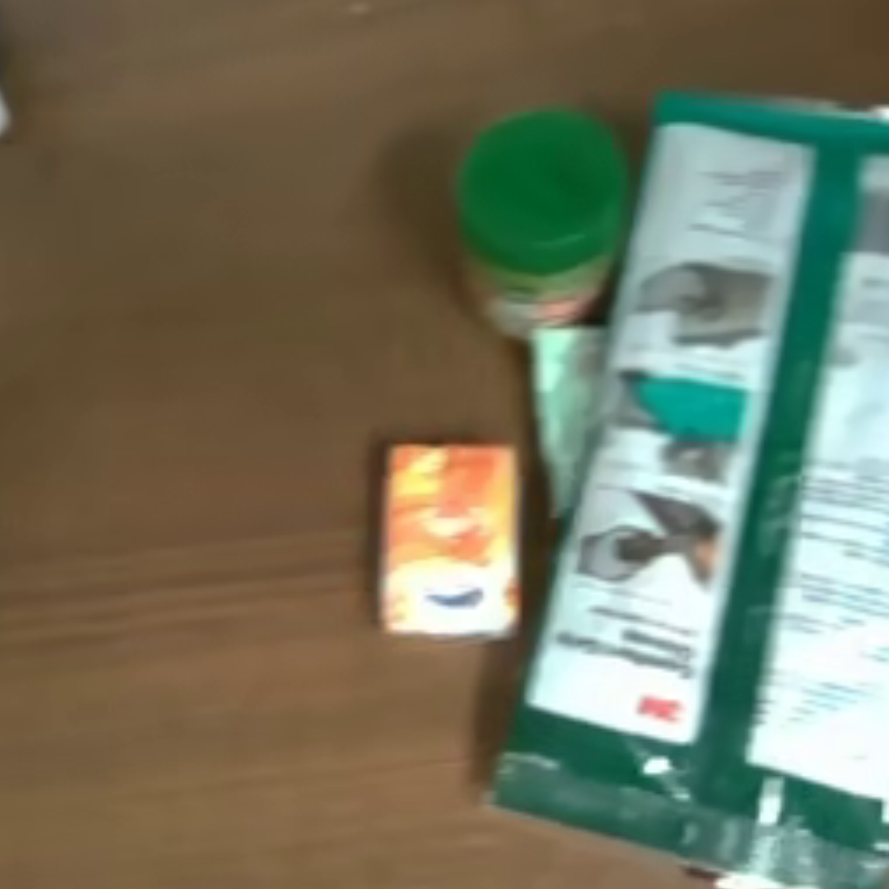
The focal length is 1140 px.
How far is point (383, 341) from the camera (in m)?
0.524
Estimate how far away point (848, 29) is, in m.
0.549
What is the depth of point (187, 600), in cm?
49.0
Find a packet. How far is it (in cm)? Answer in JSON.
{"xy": [722, 733], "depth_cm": 39.8}
